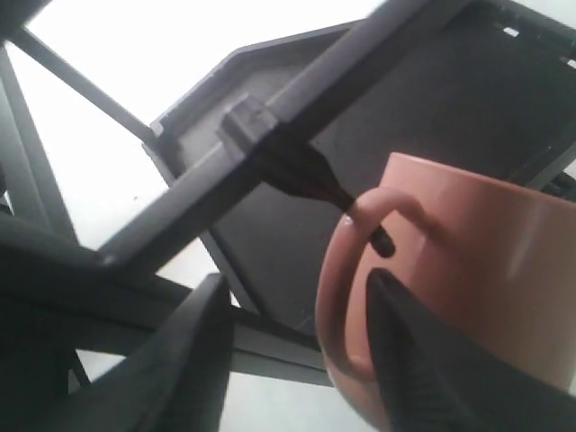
what depth is the spot at pixel (x=278, y=247) at Looks like 26.6 centimetres.
How far away from the viewer does the spot at pixel (x=269, y=315) sit? Roughly 24.7 centimetres from the viewpoint.
the camera and the spot at pixel (x=94, y=234) more than 90 centimetres apart? Answer yes or no. no
Seen from the camera, which is farther off, the spot at pixel (x=266, y=229) or the spot at pixel (x=544, y=134)? The farther one is the spot at pixel (x=266, y=229).
What's the spatial distance between the spot at pixel (x=269, y=315) and the spot at pixel (x=94, y=234)? Straight line: 39.1 centimetres.
how far away is the spot at pixel (x=544, y=134) from the spot at pixel (x=278, y=247) I'd say 15.5 centimetres.
